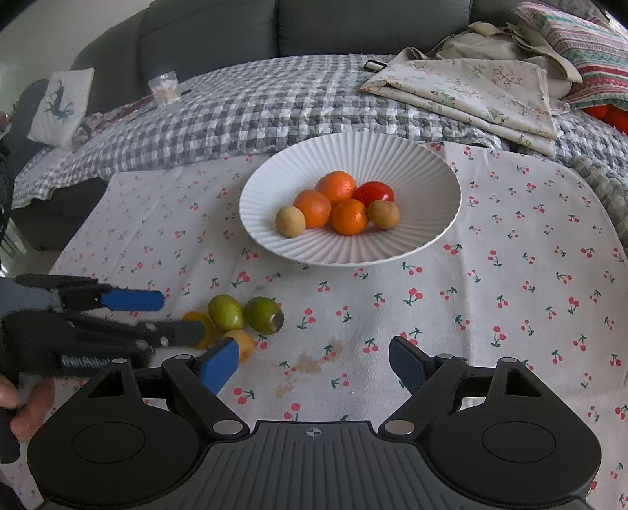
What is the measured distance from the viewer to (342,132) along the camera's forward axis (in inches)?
14.30

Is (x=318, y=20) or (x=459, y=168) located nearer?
(x=459, y=168)

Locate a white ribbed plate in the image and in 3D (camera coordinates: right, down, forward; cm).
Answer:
(353,157), at (4.6, -13.4, 32.5)

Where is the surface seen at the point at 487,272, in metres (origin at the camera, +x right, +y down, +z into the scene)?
(0.152, 0.001, 0.227)

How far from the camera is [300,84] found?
438 millimetres

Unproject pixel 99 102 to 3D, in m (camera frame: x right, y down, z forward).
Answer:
(-0.921, -0.722, 0.845)

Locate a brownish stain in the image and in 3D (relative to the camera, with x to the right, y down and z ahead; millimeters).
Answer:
(310, 359), at (-3, 65, 209)

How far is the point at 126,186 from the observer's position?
450 millimetres

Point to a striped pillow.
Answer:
(589, 47)

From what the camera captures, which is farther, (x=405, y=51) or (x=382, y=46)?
(x=382, y=46)

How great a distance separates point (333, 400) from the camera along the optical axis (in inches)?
7.29

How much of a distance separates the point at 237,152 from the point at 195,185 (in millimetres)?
80

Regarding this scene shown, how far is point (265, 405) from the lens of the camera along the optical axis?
0.19 m

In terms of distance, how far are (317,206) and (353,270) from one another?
65mm

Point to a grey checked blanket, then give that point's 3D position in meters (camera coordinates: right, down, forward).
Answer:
(243, 106), at (-0.115, -0.267, 0.412)

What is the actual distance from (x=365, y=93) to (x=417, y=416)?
1.475 feet

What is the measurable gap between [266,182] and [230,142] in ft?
0.53

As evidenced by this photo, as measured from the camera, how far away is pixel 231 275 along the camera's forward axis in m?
0.27

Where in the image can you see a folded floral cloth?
[471, 90]

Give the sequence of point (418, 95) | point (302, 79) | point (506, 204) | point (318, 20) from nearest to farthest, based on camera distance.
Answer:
point (506, 204) < point (418, 95) < point (302, 79) < point (318, 20)

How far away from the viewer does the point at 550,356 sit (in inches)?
6.51

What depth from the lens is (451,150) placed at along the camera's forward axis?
1.021ft
